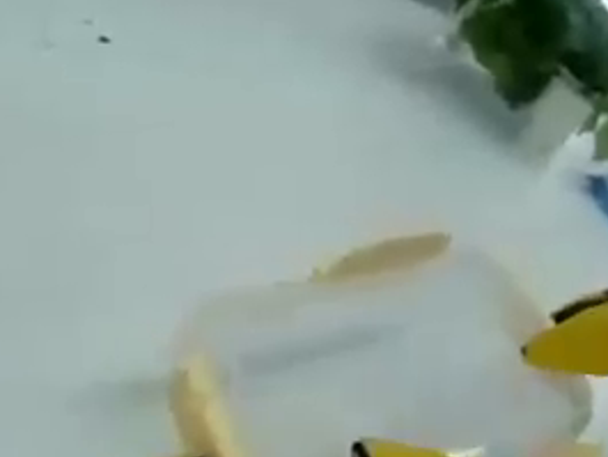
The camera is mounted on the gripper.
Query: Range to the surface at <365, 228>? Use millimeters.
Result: Somewhere near 333 millimeters.
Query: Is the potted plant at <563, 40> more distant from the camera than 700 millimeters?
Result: No
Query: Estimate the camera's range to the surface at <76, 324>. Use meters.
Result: The surface at <76, 324> sits about 0.193 meters away.
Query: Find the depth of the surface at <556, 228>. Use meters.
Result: The depth is 0.490 meters.
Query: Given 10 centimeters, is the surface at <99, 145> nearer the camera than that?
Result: No
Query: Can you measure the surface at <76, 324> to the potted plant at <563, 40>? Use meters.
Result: It's about 0.602 meters.
